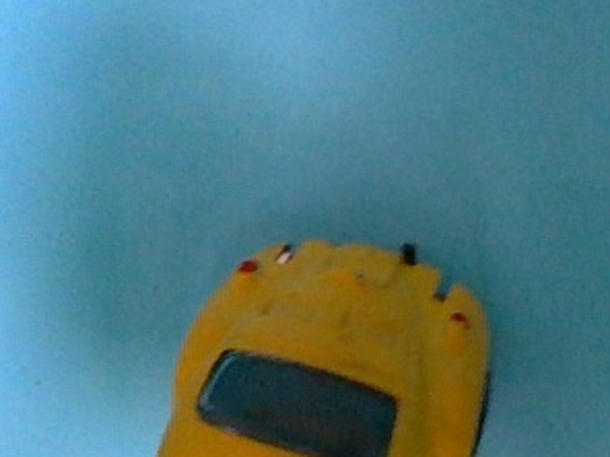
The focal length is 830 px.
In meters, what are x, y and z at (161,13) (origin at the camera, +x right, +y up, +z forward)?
(-0.026, 0.039, 0.158)

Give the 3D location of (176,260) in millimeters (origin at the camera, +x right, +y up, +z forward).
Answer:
(-24, -6, 154)

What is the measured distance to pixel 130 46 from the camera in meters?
0.16

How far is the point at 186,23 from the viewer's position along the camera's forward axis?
0.511 ft

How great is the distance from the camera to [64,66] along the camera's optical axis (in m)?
0.16

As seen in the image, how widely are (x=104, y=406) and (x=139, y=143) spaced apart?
5.1 cm

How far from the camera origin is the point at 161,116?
15.7cm

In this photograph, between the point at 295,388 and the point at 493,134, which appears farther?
the point at 493,134

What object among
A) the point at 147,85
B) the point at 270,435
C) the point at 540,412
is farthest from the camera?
the point at 147,85

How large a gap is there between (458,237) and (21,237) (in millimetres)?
87

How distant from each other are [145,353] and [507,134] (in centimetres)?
7.7

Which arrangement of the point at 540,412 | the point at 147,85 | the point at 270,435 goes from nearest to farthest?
the point at 270,435
the point at 540,412
the point at 147,85

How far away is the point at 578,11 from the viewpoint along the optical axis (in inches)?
5.27

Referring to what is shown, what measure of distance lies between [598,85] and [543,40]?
12 mm

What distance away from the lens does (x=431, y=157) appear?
0.457 feet

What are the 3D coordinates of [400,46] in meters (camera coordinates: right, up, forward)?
(0.016, 0.030, 0.143)

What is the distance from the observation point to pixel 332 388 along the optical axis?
0.336ft

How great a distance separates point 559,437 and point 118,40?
0.11 metres

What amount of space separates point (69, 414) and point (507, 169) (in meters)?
0.10

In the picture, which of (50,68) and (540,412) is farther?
(50,68)

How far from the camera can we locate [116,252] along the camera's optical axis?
6.26 inches

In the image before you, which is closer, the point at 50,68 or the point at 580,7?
the point at 580,7

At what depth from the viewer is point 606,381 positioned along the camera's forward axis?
0.417ft
